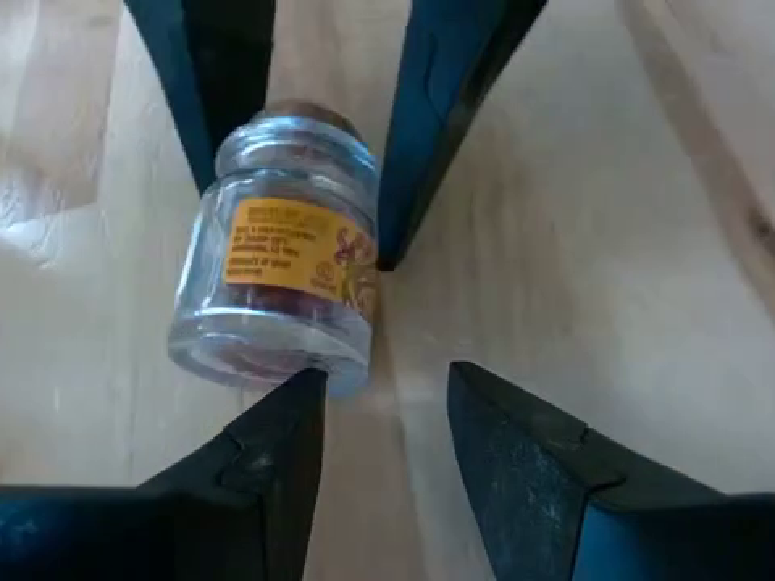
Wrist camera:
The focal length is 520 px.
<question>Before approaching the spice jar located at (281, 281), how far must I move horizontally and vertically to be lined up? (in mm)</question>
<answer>left by 19, up by 25</answer>
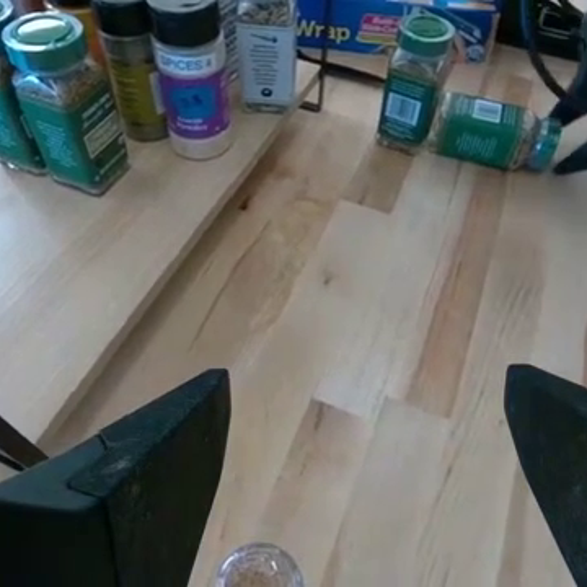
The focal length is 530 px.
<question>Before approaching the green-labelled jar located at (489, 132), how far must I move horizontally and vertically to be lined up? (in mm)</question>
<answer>right by 142, up by 34</answer>
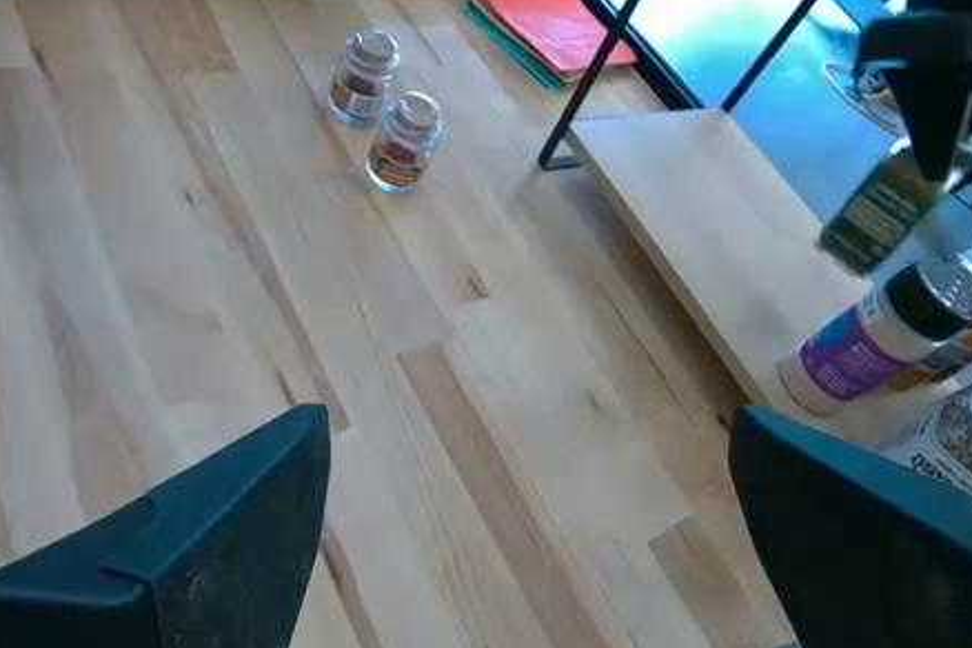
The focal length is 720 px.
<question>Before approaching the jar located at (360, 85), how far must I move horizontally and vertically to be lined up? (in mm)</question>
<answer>left by 86, up by 27</answer>
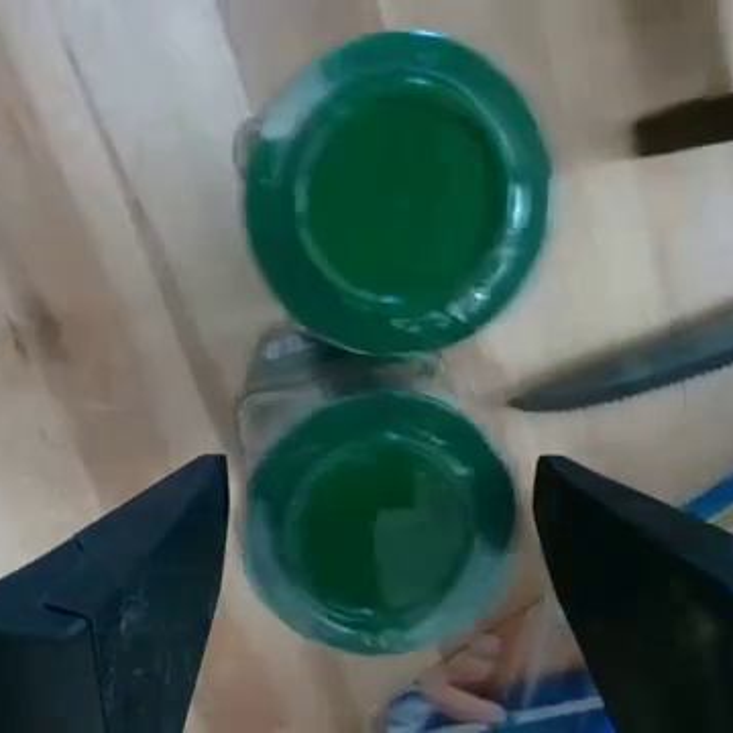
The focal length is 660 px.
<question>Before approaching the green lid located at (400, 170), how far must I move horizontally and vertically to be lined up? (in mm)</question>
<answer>right by 0, up by 49</answer>
